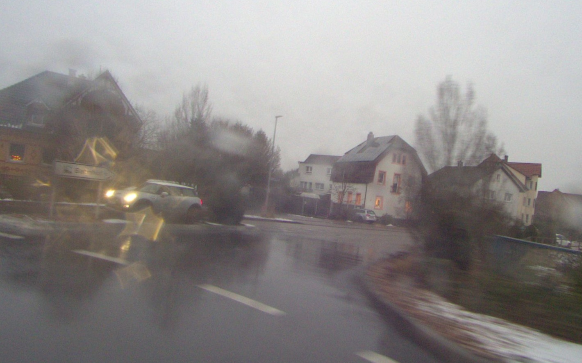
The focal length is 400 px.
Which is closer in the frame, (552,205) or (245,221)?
(245,221)

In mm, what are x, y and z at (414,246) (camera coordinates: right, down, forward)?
(4563, 2325, 14447)

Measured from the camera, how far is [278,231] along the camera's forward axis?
59.0ft

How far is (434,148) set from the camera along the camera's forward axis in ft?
41.7

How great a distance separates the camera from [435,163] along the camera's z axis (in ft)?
41.7

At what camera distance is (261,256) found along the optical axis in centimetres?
2718

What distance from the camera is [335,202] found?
179 ft

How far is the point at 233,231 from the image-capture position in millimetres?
15901

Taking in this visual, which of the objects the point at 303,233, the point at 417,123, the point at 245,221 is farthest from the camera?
the point at 303,233

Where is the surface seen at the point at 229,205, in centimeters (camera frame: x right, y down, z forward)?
(-240, 91, 1622)

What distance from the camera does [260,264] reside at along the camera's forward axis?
27111 millimetres

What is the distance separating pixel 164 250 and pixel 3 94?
30.1m

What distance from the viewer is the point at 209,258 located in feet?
53.0

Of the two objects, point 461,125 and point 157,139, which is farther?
point 157,139

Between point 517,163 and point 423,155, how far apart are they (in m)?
71.3

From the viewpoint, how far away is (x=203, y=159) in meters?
22.1

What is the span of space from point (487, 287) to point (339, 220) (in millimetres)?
35907

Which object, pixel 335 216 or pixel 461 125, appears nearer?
pixel 461 125

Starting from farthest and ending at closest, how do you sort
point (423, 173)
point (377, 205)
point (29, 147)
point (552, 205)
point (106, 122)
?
point (552, 205), point (377, 205), point (29, 147), point (106, 122), point (423, 173)

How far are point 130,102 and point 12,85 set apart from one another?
30.1 ft

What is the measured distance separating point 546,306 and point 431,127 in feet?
26.9

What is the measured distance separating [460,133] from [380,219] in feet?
122

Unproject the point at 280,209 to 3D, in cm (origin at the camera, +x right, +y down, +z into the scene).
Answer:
(-101, 292, 4383)
